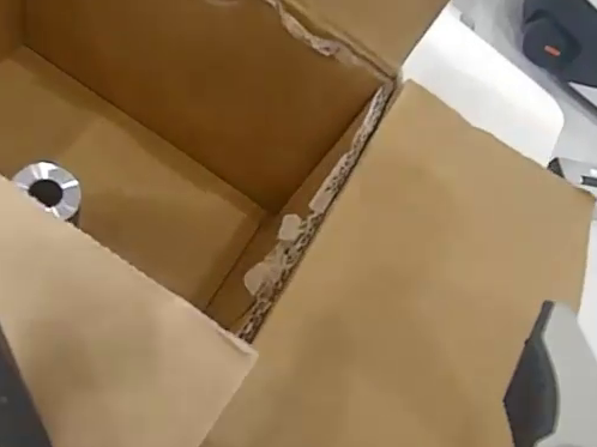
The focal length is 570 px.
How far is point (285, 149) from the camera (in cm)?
37.3
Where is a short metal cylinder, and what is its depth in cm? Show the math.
Position in the image: (49, 176)
Opposite edges: (27, 165), (79, 209)
Apparent size = √((79 - 27)² + (209 - 165)²) = 68 px
Real size ≈ 3.9 cm
Distance = focal length · real size / apparent size = 570 · 3.9 / 68 = 32.7 cm
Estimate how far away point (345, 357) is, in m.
0.215
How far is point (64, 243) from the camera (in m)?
0.145
